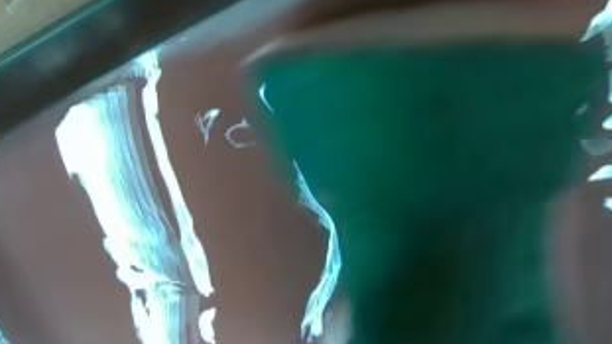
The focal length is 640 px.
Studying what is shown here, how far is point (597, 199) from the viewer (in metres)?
0.120

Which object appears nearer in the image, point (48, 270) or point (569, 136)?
point (569, 136)

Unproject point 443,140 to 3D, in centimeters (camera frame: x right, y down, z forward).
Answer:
(2.6, -0.6, 11.8)

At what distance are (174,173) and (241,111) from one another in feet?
0.066

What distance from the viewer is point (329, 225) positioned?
12.9 cm

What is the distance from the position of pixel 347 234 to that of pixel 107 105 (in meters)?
0.055

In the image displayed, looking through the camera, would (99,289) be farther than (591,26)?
Yes

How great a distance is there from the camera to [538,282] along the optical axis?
0.410 feet

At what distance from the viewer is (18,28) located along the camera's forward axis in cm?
13.4

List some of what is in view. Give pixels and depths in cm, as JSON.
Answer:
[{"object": "green sponge", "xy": [467, 278], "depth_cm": 12.5}]

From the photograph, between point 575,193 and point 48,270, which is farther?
point 48,270

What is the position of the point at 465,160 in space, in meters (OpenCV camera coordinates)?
(0.030, -0.002, 0.119)

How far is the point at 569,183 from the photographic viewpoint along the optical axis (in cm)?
11.9

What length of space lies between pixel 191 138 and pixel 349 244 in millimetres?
38

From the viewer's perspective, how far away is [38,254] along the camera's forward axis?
0.475 ft

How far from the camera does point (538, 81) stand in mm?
113

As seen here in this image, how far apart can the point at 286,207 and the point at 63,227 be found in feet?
0.166

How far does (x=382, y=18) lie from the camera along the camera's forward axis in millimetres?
116
